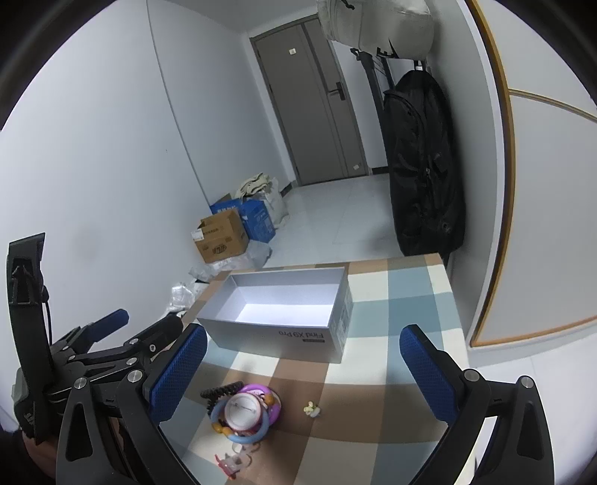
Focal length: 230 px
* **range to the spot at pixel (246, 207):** 1.44 m
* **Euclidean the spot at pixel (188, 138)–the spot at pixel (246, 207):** 0.63 m
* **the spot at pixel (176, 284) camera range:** 1.07 m
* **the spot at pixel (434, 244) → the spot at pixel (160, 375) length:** 0.52 m
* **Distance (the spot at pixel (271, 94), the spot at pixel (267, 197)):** 1.49 m
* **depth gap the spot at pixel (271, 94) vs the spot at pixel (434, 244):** 1.62 m
